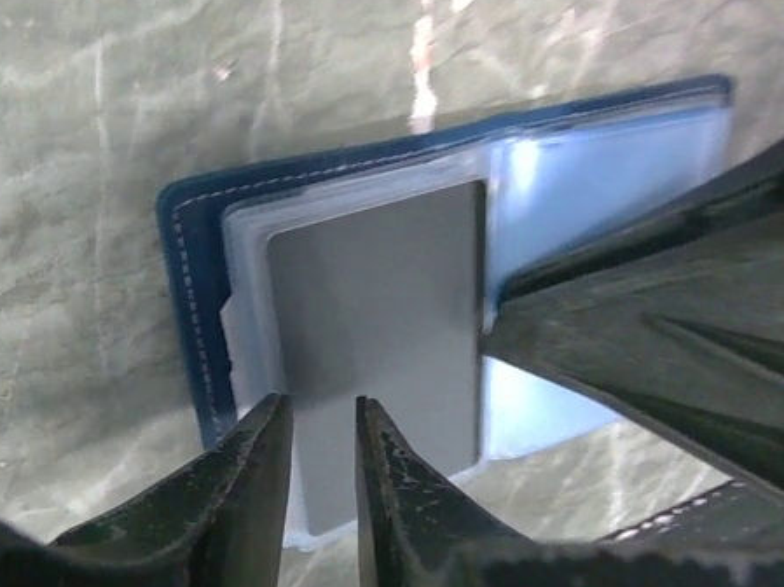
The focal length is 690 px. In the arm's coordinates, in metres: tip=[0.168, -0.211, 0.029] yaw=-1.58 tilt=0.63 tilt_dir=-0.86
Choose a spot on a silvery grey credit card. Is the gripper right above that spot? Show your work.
Silvery grey credit card: at (378, 327)
Going straight down, the gripper lands at: (324, 383)
Gap right in the image ≈ 0.014 m
Gap up in the image ≈ 0.011 m
Image right, in the arm's axes = (cos(yaw), sin(yaw)) = (cos(-1.58), sin(-1.58)) = (-0.009, -1.000)
Image up, in the arm's axes = (-sin(yaw), cos(yaw)) = (1.000, -0.009)
Move = gap right × image right + gap up × image up = 0.014 × (-0.009, -1.000) + 0.011 × (1.000, -0.009) = (0.011, -0.014) m
Target = tip + move = (0.168, -0.211) + (0.011, -0.014) = (0.179, -0.225) m
Length of the move = √(0.011² + (-0.014)²) = 0.018 m
Lined up (within 0.02 m)? 0.018 < 0.02, so yes
